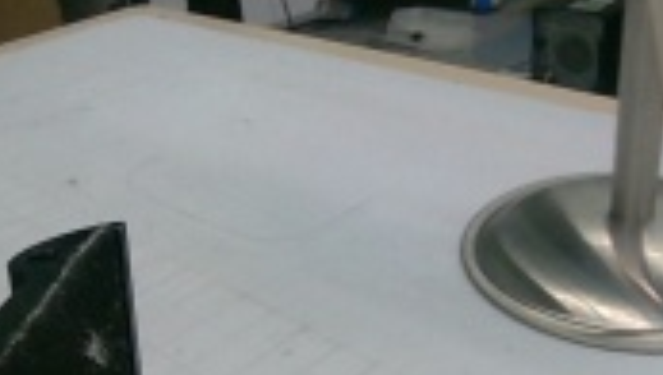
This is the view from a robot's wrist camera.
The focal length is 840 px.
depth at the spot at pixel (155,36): 75.7 cm
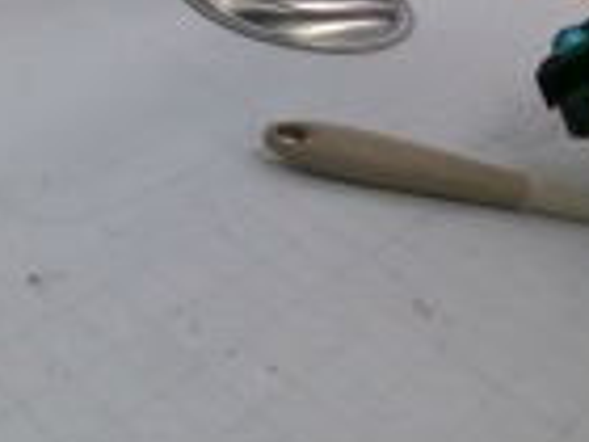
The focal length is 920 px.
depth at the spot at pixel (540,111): 52.4 cm
